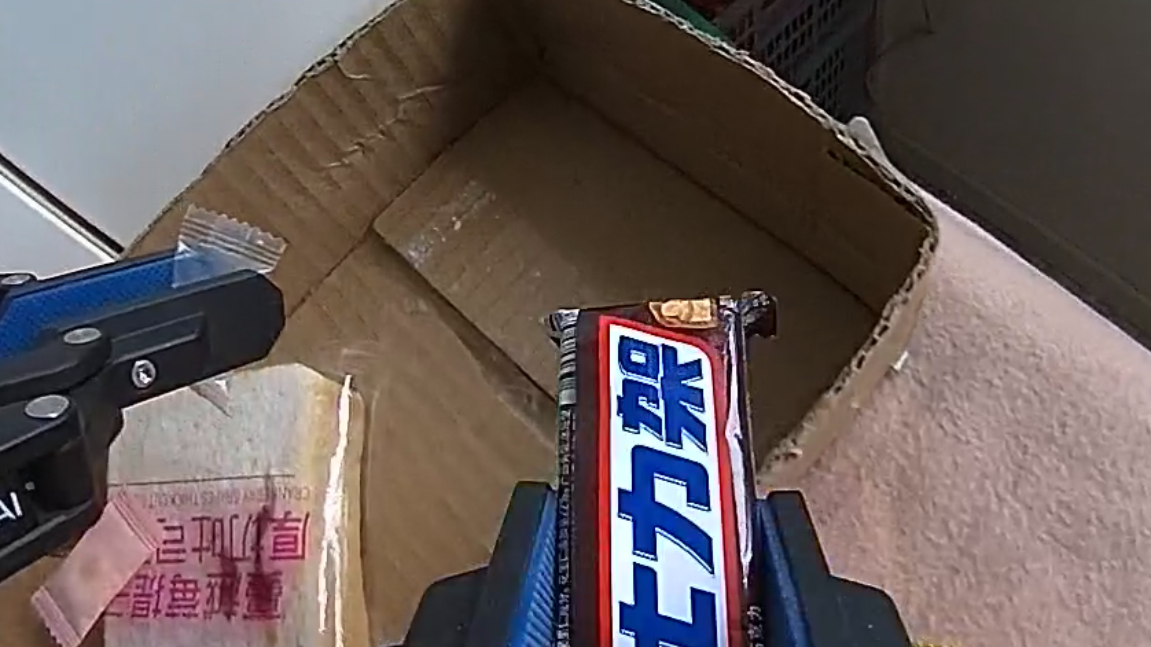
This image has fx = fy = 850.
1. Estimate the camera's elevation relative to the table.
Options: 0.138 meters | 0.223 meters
0.223 meters
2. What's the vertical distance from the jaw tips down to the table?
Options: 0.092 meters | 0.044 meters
0.092 meters
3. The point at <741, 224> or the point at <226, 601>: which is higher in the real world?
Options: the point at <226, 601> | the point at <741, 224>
the point at <226, 601>
